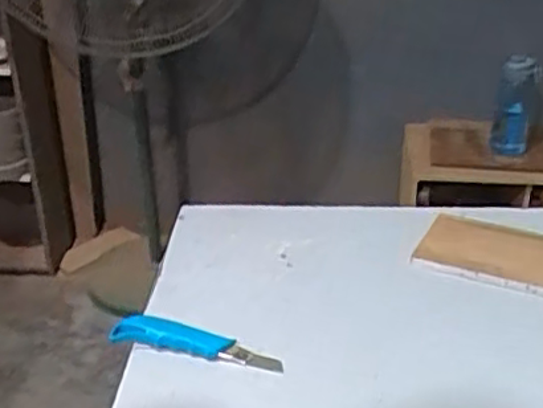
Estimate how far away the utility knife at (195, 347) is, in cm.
80.1
